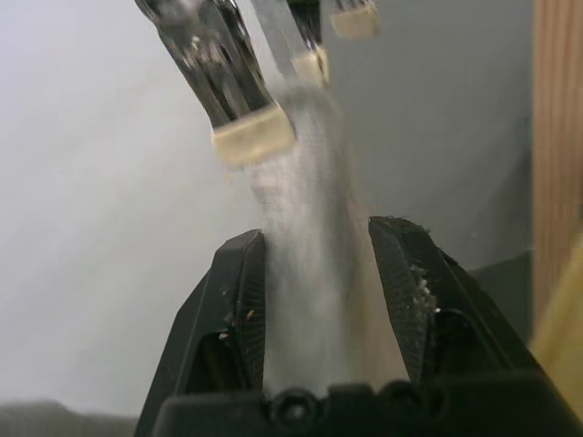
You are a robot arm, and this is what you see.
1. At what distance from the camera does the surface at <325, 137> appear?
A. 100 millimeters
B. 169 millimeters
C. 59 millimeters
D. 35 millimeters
A
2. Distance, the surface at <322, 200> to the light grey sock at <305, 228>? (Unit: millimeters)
9 millimeters.
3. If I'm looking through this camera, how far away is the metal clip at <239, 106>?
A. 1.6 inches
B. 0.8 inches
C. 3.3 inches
C
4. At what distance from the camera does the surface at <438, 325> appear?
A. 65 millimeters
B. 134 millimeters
A
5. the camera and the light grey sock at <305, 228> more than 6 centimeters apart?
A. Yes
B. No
A
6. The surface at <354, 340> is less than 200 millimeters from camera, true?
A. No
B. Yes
B
